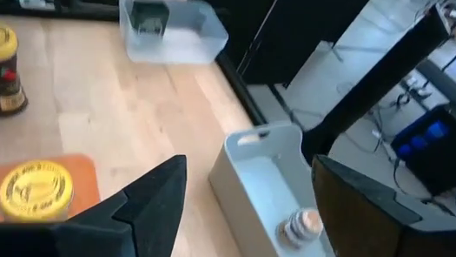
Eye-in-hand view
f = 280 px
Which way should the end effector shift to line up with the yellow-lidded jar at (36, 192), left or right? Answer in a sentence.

To reach the yellow-lidded jar at (36, 192), the hand has to go left.

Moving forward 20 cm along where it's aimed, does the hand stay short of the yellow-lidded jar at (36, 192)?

No

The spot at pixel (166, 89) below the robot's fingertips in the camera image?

No.

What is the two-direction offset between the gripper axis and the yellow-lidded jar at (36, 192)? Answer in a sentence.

The sideways and vertical offset from the gripper's axis to the yellow-lidded jar at (36, 192) is 15.0 cm to the left and 7.0 cm down.

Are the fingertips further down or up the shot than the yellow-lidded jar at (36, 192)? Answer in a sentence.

In the shot, the fingertips appear further up.

